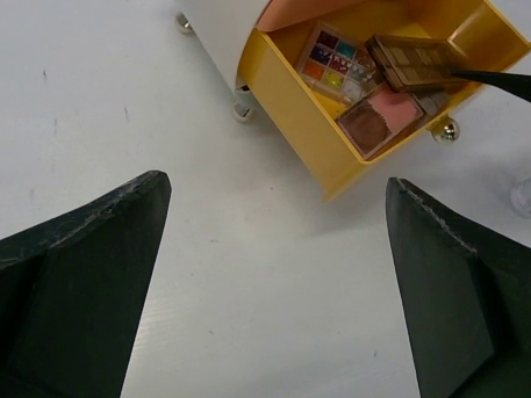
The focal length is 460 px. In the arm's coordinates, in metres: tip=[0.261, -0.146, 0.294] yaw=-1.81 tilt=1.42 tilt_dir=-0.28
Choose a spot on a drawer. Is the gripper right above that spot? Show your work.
Drawer: at (440, 7)
Going straight down, the gripper lands at: (188, 315)
Offset right in the image: about 0.194 m
Offset up in the image: about 0.272 m
Image right, in the arm's axes = (cos(yaw), sin(yaw)) = (cos(-1.81), sin(-1.81)) = (-0.237, -0.972)
Image up, in the arm's axes = (-sin(yaw), cos(yaw)) = (0.972, -0.237)
Move = offset right * image right + offset up * image up = 0.194 * (-0.237, -0.972) + 0.272 * (0.972, -0.237) = (0.218, -0.253) m
New position = tip + move = (0.261, -0.146) + (0.218, -0.253) = (0.479, -0.399) m
Distance to move = sqrt(0.218^2 + (-0.253)^2) = 0.334 m
Lined up (within 0.02 m)? 0.334 >= 0.02, so no
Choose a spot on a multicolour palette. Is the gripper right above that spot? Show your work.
Multicolour palette: at (335, 66)
Going straight down, the gripper lands at: (188, 315)
Offset right in the image: about 0.094 m
Offset up in the image: about 0.198 m
Image right, in the arm's axes = (cos(yaw), sin(yaw)) = (cos(-1.81), sin(-1.81)) = (-0.237, -0.972)
Image up, in the arm's axes = (-sin(yaw), cos(yaw)) = (0.972, -0.237)
Move = offset right * image right + offset up * image up = 0.094 * (-0.237, -0.972) + 0.198 * (0.972, -0.237) = (0.170, -0.138) m
New position = tip + move = (0.261, -0.146) + (0.170, -0.138) = (0.431, -0.284) m
Distance to move = sqrt(0.170^2 + (-0.138)^2) = 0.219 m
Lined up (within 0.02 m)? 0.219 >= 0.02, so no
